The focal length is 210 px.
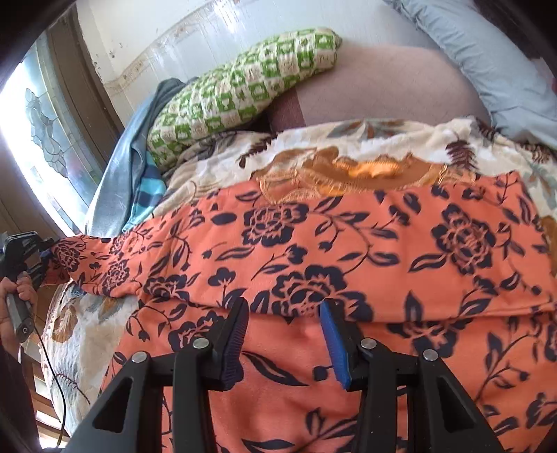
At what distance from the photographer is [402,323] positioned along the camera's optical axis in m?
0.124

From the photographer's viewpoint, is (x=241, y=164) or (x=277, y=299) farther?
(x=241, y=164)

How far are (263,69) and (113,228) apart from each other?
18.57 inches

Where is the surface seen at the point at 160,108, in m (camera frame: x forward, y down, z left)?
(0.431, -0.378, 0.336)

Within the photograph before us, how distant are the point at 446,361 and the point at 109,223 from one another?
0.607 metres

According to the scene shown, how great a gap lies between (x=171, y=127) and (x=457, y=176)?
54.7 centimetres

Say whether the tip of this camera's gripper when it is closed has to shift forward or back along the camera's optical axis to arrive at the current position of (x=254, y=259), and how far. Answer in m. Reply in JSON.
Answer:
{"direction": "forward", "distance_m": 0.064}

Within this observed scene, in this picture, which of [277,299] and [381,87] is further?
[381,87]

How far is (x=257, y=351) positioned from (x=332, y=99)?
1.546 ft

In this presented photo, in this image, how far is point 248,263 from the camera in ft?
0.631

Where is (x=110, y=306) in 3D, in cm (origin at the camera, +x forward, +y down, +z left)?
(21.1, 8.2, 23.1)

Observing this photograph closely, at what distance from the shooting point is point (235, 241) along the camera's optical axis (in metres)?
0.215

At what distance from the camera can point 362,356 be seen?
0.240 feet

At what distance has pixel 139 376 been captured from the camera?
0.053 metres

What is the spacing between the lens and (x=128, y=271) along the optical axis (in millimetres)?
247

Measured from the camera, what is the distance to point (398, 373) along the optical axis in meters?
0.064

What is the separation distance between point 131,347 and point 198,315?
81 millimetres

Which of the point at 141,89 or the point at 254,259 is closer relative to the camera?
the point at 254,259

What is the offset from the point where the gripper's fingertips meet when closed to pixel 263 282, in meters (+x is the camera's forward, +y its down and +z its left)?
(0.045, -0.006, 0.016)

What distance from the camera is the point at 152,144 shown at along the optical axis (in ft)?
1.332

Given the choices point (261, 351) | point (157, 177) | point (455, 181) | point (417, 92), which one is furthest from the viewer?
point (157, 177)

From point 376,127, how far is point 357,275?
1.025 feet

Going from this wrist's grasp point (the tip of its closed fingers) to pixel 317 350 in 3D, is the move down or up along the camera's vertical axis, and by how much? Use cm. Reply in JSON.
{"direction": "down", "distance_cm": 3.3}

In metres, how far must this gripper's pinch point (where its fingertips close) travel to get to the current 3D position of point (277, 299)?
0.030

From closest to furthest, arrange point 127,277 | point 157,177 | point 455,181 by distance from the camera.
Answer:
point 455,181 < point 127,277 < point 157,177

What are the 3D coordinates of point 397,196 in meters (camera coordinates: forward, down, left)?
(0.198, -0.052, -0.120)

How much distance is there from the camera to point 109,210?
39.1 centimetres
